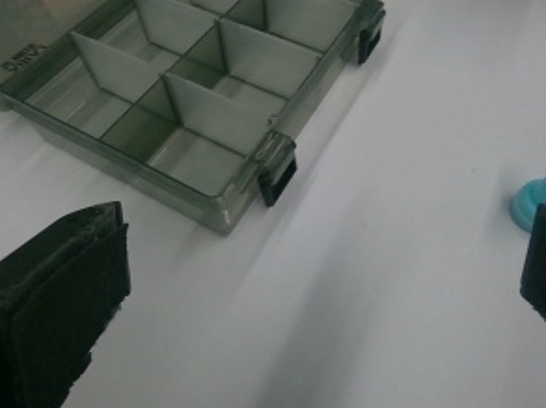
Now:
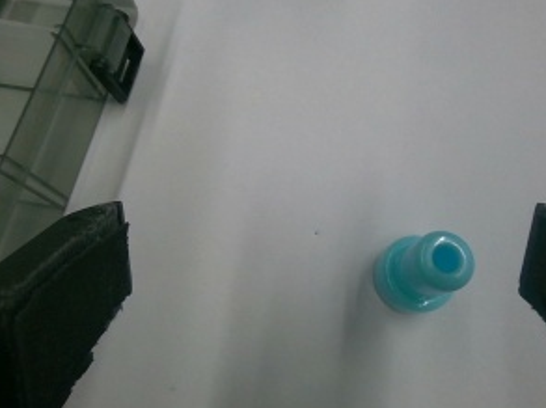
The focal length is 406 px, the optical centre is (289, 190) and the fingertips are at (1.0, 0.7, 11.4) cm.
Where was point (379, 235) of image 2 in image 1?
[522, 175]
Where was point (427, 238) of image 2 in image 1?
out of view
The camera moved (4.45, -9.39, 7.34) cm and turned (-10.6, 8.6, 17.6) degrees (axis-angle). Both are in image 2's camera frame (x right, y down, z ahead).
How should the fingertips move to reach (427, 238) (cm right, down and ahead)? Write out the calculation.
In image 1: out of view, so can't triangulate
Depth by eye ~ 11.8 cm
Right of the camera = (x - centre x) * depth / focal length = (427 - 289) * 11.8 / 406 = 4.0 cm
Down from the camera = (y - centre y) * depth / focal length = (238 - 190) * 11.8 / 406 = 1.4 cm
From the fingertips = (right, down, depth) - fingertips = (4.0, 1.4, 11.8) - (1.0, 0.7, 11.4) = (3.0, 0.7, 0.4) cm
Between the fingers? maybe
